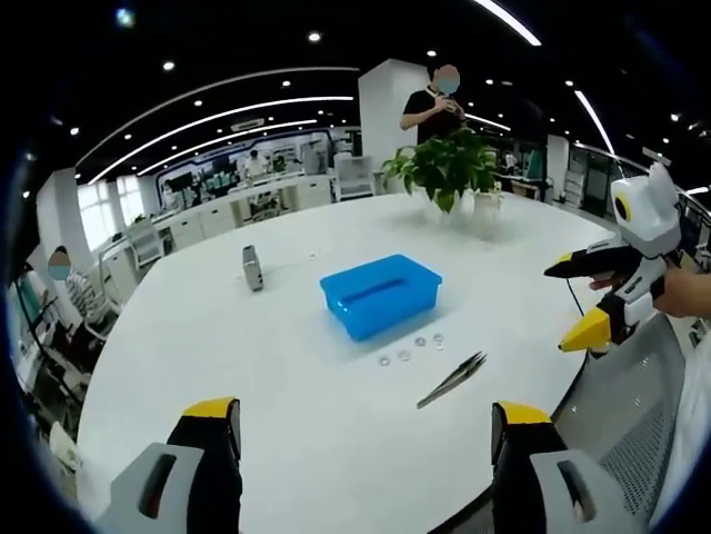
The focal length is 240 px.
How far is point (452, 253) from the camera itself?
0.56 meters

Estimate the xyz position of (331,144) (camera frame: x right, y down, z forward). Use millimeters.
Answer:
(-848, -3285, 4554)

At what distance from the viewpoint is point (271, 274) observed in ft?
1.72

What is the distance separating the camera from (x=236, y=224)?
2312 millimetres

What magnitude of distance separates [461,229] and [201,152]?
234.81 inches

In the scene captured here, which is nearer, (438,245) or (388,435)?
(388,435)

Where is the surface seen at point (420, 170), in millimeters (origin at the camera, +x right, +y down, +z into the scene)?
(161, -369, 656)

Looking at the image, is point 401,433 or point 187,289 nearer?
point 401,433

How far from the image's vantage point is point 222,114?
2.87 meters

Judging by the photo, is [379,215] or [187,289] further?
[379,215]

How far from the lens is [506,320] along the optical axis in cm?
33.9

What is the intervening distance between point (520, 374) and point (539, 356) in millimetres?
52

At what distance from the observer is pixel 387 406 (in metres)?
0.24

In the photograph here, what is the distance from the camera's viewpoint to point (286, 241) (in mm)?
699

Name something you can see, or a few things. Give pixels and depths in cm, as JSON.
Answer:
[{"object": "person", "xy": [439, 106], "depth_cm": 113.1}]

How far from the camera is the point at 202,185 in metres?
3.89

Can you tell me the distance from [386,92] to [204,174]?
163.39 inches

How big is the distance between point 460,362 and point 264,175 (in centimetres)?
535.9
